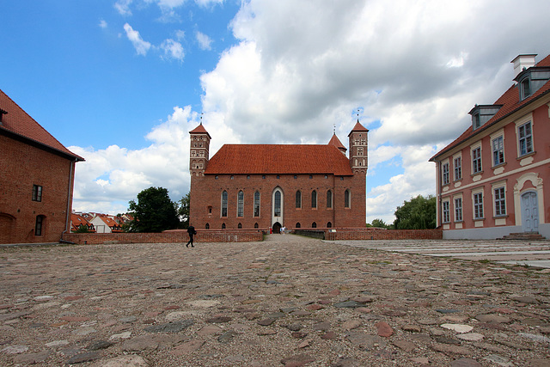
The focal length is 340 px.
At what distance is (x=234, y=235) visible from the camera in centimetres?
2248

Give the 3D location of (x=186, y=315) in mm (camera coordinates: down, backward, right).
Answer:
(1125, -2928, -761)

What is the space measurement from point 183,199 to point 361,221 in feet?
110

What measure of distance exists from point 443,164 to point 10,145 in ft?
94.2

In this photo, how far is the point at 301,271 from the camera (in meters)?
5.65

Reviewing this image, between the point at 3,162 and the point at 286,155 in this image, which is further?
the point at 286,155

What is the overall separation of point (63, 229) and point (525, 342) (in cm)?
2910

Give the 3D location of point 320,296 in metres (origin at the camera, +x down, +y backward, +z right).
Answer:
(1.18, -3.60, 0.47)

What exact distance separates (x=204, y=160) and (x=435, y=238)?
34.4m

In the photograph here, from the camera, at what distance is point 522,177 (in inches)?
648

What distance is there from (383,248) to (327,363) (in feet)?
28.4

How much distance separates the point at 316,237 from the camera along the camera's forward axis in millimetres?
24828

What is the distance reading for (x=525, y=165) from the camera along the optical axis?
1627cm

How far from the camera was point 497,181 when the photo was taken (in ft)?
60.4

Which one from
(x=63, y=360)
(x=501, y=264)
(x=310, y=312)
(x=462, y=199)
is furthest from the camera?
(x=462, y=199)

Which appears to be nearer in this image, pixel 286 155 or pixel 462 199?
pixel 462 199

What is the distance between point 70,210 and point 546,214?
1171 inches

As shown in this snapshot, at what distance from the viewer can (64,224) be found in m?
25.6

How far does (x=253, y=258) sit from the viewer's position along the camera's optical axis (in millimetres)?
8453

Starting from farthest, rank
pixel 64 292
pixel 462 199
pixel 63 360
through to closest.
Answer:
1. pixel 462 199
2. pixel 64 292
3. pixel 63 360

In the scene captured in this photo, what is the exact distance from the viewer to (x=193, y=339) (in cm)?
229

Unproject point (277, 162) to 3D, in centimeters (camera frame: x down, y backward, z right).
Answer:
(-308, -5109, 32)

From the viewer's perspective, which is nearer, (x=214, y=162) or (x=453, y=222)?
(x=453, y=222)
